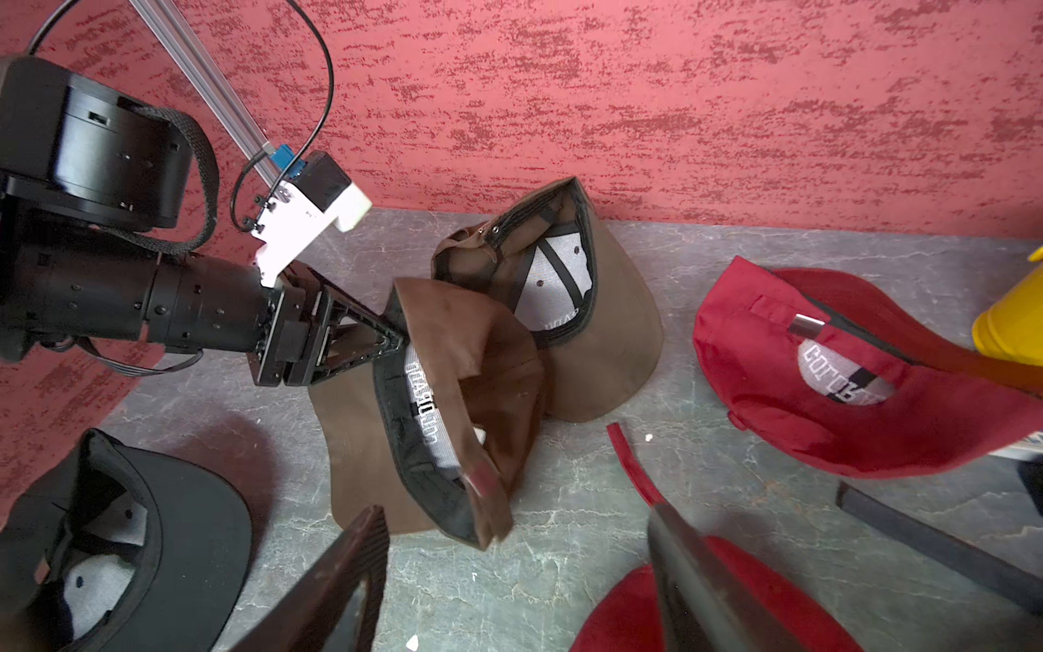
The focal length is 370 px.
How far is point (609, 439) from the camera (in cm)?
33.6
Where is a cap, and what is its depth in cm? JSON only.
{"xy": [545, 259], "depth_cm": 46.4}
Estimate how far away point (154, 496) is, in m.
0.32
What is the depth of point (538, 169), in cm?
50.1
